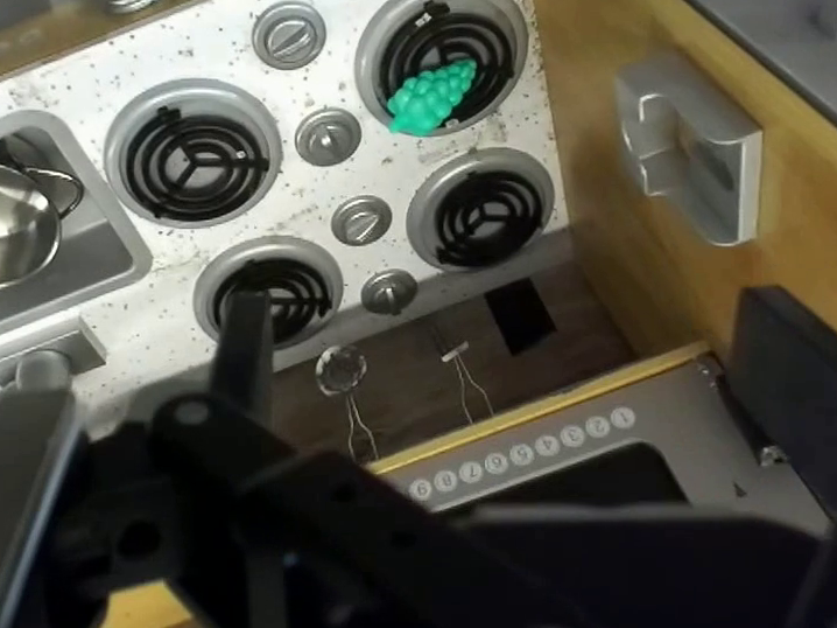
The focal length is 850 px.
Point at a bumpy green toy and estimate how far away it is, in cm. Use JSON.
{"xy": [433, 91], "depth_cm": 61.1}
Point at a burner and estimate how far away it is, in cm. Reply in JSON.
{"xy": [195, 161], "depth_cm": 65.2}
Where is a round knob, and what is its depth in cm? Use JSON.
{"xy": [288, 27], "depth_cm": 60.1}
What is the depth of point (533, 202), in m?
0.74
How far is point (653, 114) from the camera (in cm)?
42.6
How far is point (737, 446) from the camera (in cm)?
50.4
